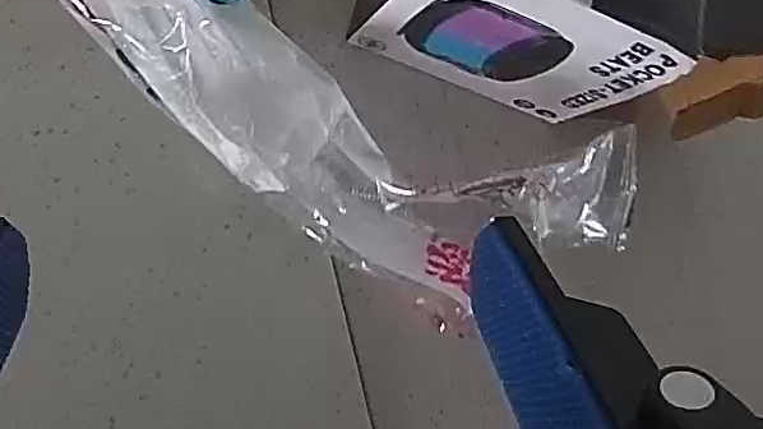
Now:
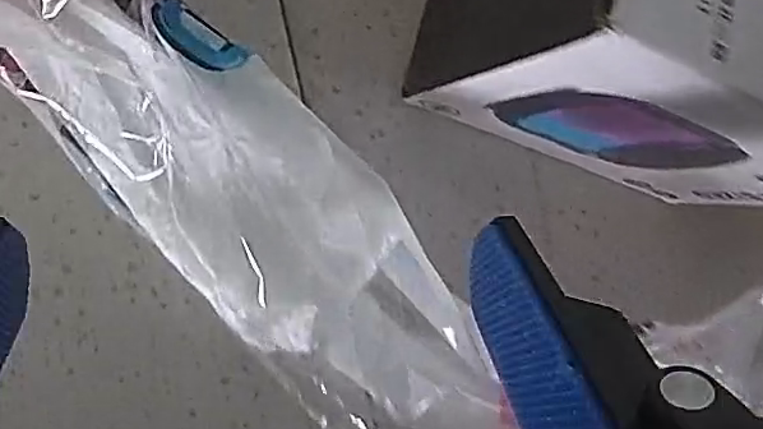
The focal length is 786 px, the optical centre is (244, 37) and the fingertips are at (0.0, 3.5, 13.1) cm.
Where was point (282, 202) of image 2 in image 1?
[264, 91]
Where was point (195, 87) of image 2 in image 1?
[207, 16]
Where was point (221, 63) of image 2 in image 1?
[224, 0]
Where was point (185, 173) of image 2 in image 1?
[200, 71]
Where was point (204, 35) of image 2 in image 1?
out of view
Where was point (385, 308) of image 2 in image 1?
[337, 169]
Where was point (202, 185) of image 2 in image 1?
[211, 79]
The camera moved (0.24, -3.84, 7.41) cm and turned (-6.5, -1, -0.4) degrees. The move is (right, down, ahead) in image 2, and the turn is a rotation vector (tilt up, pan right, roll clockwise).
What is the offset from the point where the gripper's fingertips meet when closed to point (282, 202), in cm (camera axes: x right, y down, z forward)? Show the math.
Match in image 1: (264, 91)
Lens distortion: small
Without the rotation = (264, 91) rotated by (6.5, 1, 0.4) degrees = (278, 2)
Shift in y = 2 - 202 = -200 px
Pixels from centre = 2 - 37 = -35 px
Depth = (focal length * move down - pixels from centre * move ahead) / shift = (786 * (-3.84) - (-35) * 7.41) / (-200) = (-3018.24 - (-259.35)) / (-200) = -2758.89 / (-200) = 13.8 cm
Right of the camera = (x - centre x) * depth / focal length = (282 - 244) * 13.8 / 786 = 0.7 cm
Down from the camera = (y - centre y) * depth / focal length = (202 - 37) * 13.8 / 786 = 2.9 cm
From the fingertips = (right, down, depth) - fingertips = (0.7, 2.9, 13.8) - (0.0, 3.5, 13.1) = (0.7, -0.6, 0.7) cm
Would the fingertips close on that exact spot? maybe
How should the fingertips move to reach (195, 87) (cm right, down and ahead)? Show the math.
Match in image 1: (207, 16)
Lens distortion: small
Without the rotation = (207, 16) rotated by (6.5, 1, 0.4) degrees = (221, -74)
Shift in y = -74 - 87 = -161 px
Pixels from centre = -74 - 37 = -111 px
Depth = (focal length * move down - pixels from centre * move ahead) / shift = (786 * (-3.84) - (-111) * 7.41) / (-161) = (-3018.24 - (-822.51)) / (-161) = -2195.73 / (-161) = 13.6 cm
Right of the camera = (x - centre x) * depth / focal length = (195 - 244) * 13.6 / 786 = -0.8 cm
Down from the camera = (y - centre y) * depth / focal length = (87 - 37) * 13.6 / 786 = 0.9 cm
From the fingertips = (right, down, depth) - fingertips = (-0.8, 0.9, 13.6) - (0.0, 3.5, 13.1) = (-0.8, -2.6, 0.5) cm
Would the fingertips close on that exact spot? no
